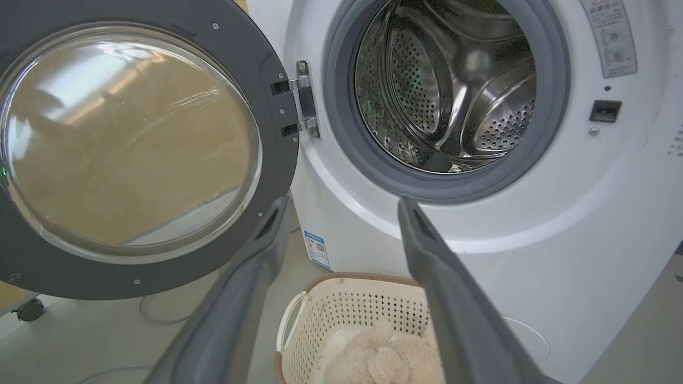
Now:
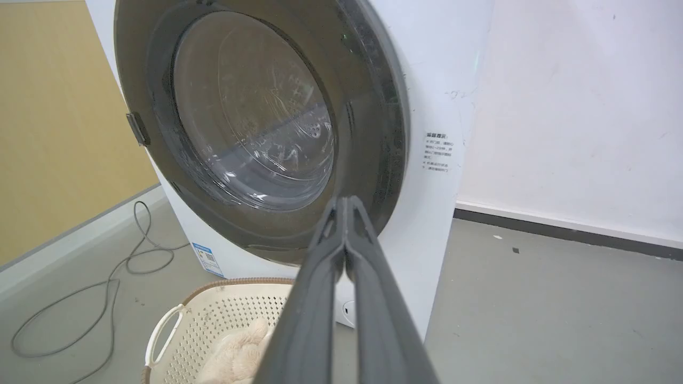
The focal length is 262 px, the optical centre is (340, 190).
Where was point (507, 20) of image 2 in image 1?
out of view
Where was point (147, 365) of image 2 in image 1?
[278, 350]
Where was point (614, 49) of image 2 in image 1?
out of view
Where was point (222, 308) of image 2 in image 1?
[337, 301]
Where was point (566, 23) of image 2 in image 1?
out of view
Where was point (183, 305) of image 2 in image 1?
[306, 292]
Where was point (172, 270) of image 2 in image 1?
hidden
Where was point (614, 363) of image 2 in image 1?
out of view
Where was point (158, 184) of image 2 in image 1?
hidden
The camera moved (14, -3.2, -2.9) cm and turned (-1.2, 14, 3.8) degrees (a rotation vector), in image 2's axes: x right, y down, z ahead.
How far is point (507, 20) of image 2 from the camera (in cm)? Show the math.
Same point in image 1: out of view, so can't triangulate
Estimated depth ≈ 60.6 cm
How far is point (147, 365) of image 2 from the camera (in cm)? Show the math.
Same point in image 1: (278, 350)
Lens distortion: too large to triangulate
Estimated depth ≈ 41.6 cm
